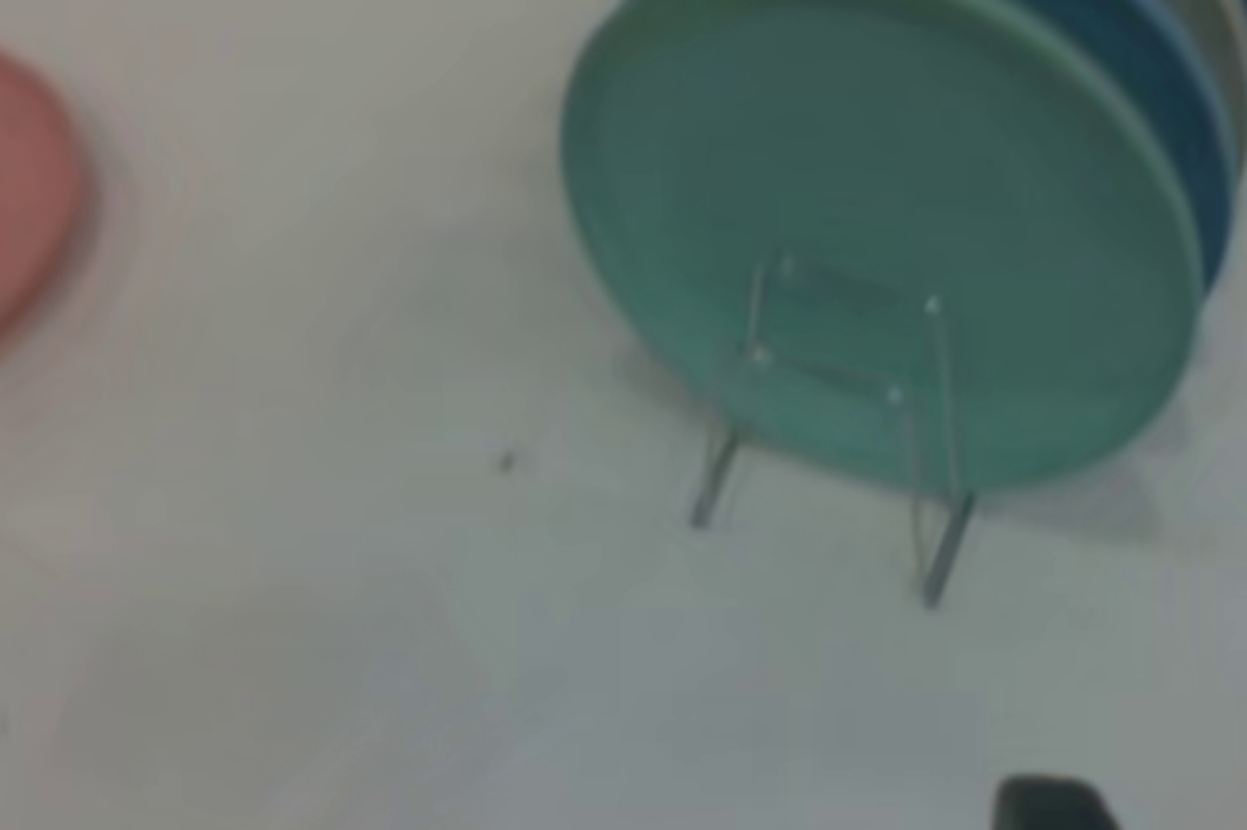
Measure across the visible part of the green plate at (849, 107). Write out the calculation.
Real size: about 19.4 cm
Opposite edges: (614, 15), (1152, 418)
Size in pixels = sqrt((1152 - 614)^2 + (418 - 15)^2) = 672 px
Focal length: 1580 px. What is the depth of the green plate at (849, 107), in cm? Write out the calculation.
Distance from the camera = focal length * real size / size in pixels = 1580 * 19.4 / 672 = 45.6 cm
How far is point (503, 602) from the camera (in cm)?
52.7
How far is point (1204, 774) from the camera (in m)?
0.481
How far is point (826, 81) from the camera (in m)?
0.428
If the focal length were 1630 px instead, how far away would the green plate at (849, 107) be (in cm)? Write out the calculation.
Distance from the camera = focal length * real size / size in pixels = 1630 * 19.4 / 672 = 47.1 cm
